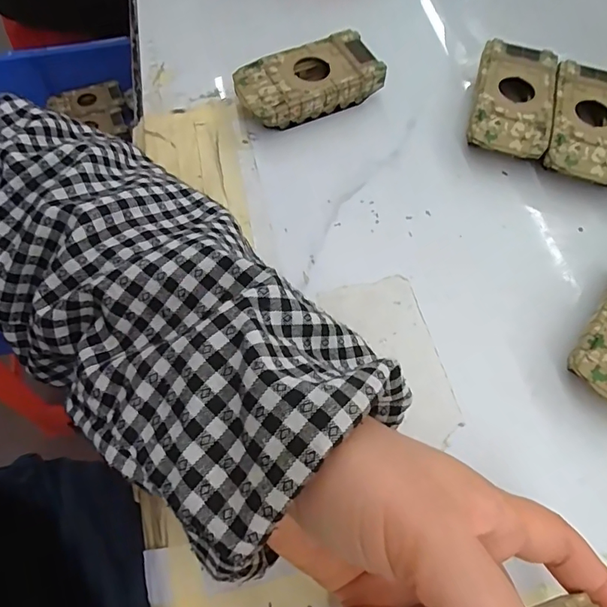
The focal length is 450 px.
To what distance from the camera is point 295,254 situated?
0.27 m

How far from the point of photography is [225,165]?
295 millimetres

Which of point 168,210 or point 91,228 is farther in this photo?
point 168,210

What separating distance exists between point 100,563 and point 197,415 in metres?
0.27

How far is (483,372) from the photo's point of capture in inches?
9.63

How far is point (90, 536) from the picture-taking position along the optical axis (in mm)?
337

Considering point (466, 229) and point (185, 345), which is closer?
point (185, 345)

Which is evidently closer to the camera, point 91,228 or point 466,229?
point 91,228

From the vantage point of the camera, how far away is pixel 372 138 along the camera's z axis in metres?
0.31

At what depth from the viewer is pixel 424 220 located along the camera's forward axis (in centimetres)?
28.4

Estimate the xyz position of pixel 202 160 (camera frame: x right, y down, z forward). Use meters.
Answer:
(-0.066, -0.093, 0.294)

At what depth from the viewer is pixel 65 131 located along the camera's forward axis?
245mm

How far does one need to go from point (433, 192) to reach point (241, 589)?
0.24 metres

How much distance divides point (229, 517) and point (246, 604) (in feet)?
0.29

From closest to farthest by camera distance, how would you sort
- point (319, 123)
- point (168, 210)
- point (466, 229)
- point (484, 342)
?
point (168, 210) < point (484, 342) < point (466, 229) < point (319, 123)

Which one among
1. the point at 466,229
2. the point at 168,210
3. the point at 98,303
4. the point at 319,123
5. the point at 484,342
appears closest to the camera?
the point at 98,303

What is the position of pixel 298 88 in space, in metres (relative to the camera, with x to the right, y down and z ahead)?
(-0.003, -0.142, 0.298)

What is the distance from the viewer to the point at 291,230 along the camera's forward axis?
0.28 m

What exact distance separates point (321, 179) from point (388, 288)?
8.6cm

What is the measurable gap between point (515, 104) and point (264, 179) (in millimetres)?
172

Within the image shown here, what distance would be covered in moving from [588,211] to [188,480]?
0.29m

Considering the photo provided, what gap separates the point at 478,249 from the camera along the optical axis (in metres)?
0.28

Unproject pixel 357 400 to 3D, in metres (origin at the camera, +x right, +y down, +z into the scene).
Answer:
(0.016, 0.029, 0.137)
